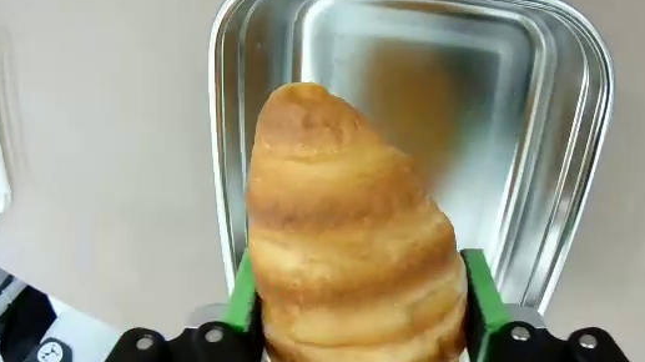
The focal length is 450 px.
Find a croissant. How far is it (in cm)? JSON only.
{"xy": [351, 244], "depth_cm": 9.7}
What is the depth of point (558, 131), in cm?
17.0
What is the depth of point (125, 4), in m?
0.20
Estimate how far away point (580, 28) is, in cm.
11.5
